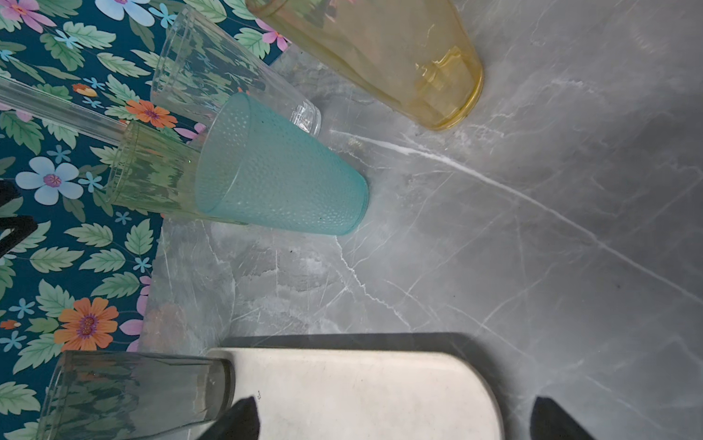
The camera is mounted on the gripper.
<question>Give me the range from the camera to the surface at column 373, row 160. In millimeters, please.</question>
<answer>285 mm</answer>
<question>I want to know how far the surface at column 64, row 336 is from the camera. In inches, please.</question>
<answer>26.3 in</answer>
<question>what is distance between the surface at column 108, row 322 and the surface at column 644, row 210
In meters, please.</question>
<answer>0.882 m</answer>
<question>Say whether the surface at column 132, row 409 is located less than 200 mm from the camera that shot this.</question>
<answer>Nope</answer>
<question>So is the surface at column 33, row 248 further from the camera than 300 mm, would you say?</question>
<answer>Yep</answer>
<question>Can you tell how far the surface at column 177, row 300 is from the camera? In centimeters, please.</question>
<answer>56.5 cm</answer>
